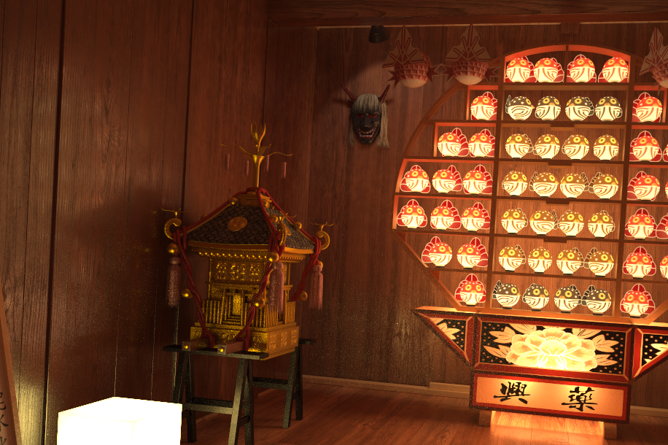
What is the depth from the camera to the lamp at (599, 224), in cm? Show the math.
Opposite edges: (590, 232), (611, 216)
Actual size across the line of sight: about 14.8 cm
Size in the image = sqrt((611 - 590)^2 + (232 - 216)^2) = 26 px
Focal length: about 640 px
Distance = focal length * actual size / size in the image = 640 * 14.8 / 26 = 364.3 cm
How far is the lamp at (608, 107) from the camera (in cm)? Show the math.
Opposite edges: (594, 108), (621, 108)
Actual size across the line of sight: about 15.5 cm
Size in the image = 621 - 594 = 27 px
Distance = focal length * actual size / size in the image = 640 * 15.5 / 27 = 367.4 cm
